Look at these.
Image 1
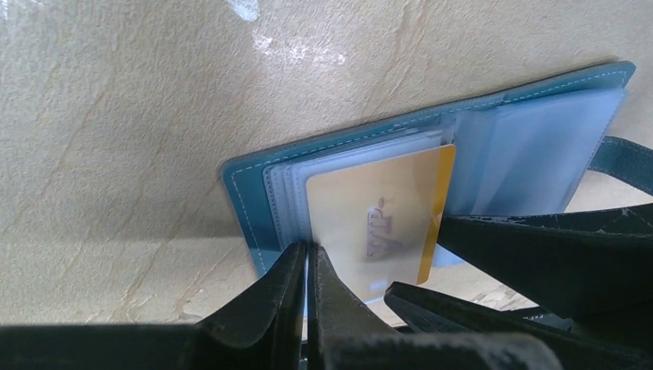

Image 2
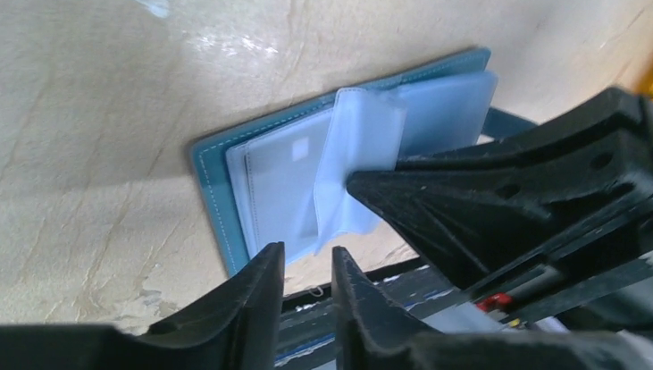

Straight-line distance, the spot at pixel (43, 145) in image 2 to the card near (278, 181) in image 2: 3 in.
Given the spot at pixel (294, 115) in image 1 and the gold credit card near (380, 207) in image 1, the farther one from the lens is the gold credit card near (380, 207) in image 1.
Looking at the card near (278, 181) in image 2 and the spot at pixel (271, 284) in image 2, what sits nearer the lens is the spot at pixel (271, 284) in image 2.
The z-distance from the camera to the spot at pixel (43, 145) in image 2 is 5 in.
